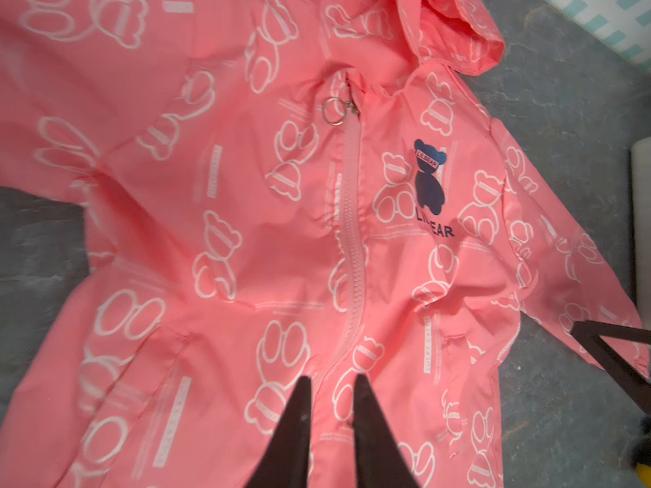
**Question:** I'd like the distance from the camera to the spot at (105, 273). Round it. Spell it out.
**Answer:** Seven inches

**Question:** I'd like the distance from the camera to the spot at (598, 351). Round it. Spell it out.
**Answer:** Ten inches

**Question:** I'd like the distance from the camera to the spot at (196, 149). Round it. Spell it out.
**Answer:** Seven inches

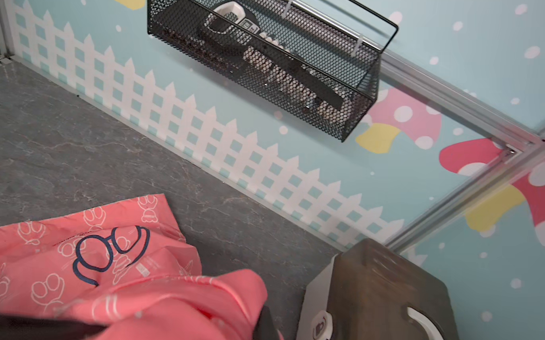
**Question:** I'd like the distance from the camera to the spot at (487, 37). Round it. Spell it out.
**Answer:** Nineteen inches

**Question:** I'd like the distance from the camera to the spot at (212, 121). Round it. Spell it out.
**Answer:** Twenty-seven inches

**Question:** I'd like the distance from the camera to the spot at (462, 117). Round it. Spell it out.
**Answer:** Twenty-one inches

